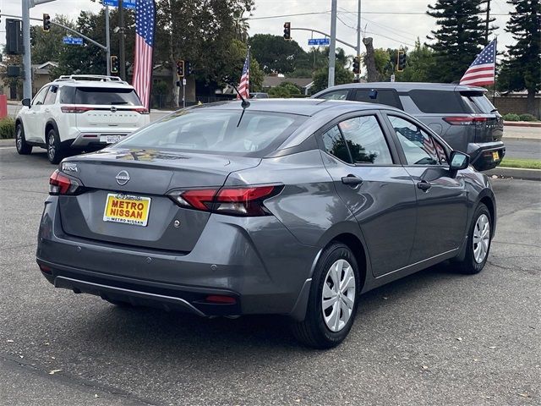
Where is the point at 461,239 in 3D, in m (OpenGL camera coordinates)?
(1.68, -0.32, -6.45)

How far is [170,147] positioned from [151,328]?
1255 mm

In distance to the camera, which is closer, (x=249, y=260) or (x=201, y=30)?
(x=249, y=260)

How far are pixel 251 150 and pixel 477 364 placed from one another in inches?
75.9

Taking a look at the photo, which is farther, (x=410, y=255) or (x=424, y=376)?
(x=410, y=255)

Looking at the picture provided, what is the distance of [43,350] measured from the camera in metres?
4.59

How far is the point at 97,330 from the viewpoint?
5.02m

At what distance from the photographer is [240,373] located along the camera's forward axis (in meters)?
4.27

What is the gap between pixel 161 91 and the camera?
2825 inches

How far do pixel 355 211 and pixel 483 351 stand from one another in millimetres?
1224

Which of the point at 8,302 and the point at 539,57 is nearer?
the point at 8,302

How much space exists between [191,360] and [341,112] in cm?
206

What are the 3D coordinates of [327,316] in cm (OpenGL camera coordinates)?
(36, -72, -462)

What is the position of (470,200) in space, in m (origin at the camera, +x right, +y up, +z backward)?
(1.77, 0.03, -6.49)

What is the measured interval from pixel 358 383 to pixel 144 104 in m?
13.8

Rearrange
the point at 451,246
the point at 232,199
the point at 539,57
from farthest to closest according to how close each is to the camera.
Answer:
the point at 539,57, the point at 451,246, the point at 232,199

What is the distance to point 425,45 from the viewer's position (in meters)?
64.3

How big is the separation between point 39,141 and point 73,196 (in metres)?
12.7

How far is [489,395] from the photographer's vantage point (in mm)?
4047

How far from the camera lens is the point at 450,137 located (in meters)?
12.2

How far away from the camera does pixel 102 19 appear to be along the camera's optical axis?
215 ft

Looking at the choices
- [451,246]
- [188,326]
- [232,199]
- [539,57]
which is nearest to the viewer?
[232,199]

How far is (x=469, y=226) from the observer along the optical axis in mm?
6562
